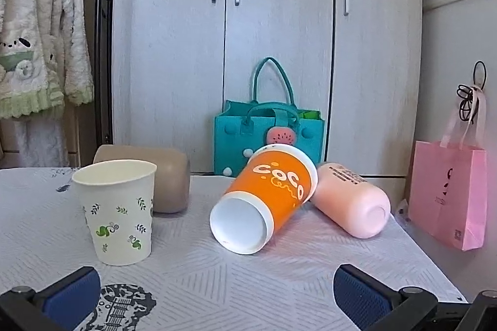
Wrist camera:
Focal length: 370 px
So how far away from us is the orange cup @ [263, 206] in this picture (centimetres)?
Maybe 31.4 centimetres.
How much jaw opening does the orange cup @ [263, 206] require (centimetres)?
roughly 6.5 centimetres
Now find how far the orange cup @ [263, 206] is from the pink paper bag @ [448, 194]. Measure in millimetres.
Roughly 776 millimetres in a straight line.
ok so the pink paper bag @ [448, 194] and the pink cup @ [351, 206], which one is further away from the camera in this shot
The pink paper bag is the more distant one.
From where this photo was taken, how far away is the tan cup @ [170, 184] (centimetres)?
Estimated at 38.7 centimetres.
